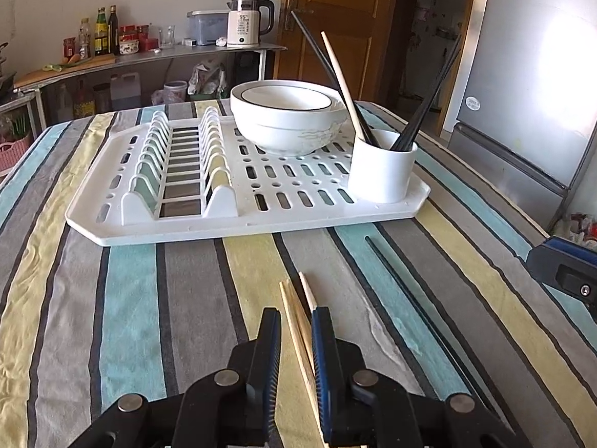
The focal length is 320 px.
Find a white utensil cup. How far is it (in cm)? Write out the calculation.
Position in the image: (381, 174)
Edge pixels: (351, 161), (411, 171)
Span in the image = √((411 − 351)² + (171 − 161)²) = 61 px
Actual span ≈ 6.4 cm
Distance from the camera = focal length × actual span / span in the image = 320 × 6.4 / 61 = 33.6 cm
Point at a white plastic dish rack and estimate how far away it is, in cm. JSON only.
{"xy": [164, 180], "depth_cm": 32.3}
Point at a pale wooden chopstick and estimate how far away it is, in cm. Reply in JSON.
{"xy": [338, 72], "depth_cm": 29.5}
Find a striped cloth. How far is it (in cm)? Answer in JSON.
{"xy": [47, 324], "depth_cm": 17.4}
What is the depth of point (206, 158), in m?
0.340
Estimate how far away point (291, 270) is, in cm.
25.2
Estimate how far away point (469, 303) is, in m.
0.243
